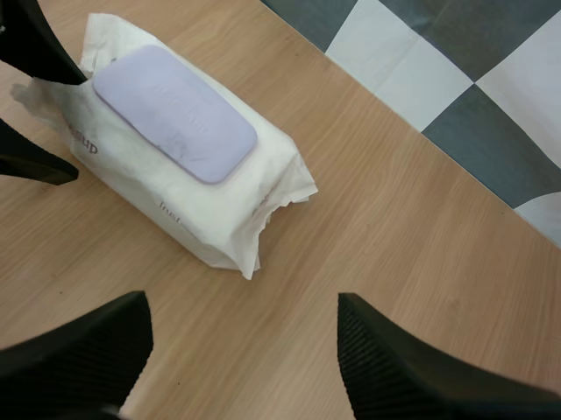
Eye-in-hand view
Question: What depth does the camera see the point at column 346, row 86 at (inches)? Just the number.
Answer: 16.5

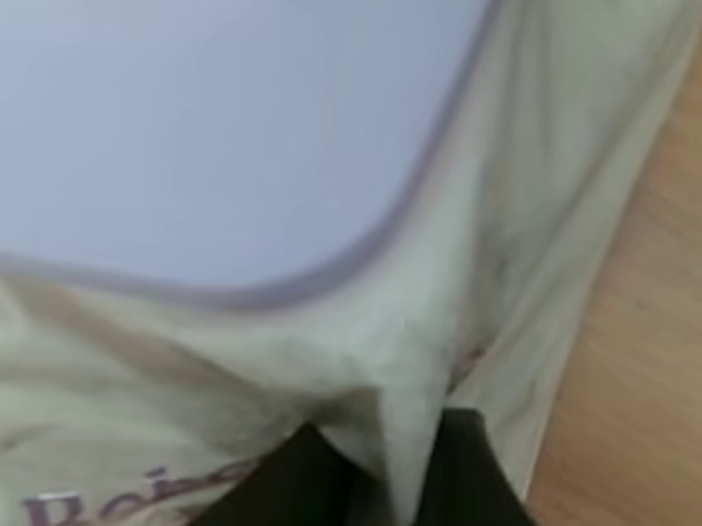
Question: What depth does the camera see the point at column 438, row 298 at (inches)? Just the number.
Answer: 4.1

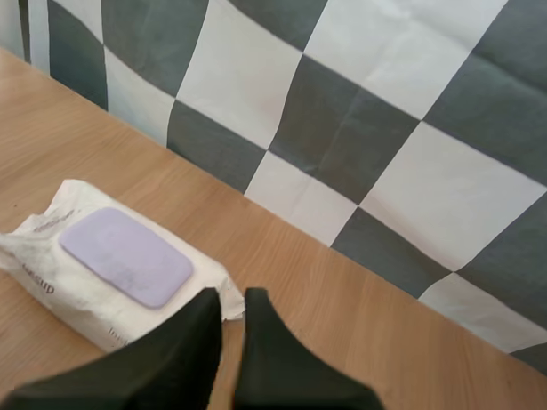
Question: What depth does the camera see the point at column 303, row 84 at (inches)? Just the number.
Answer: 17.0

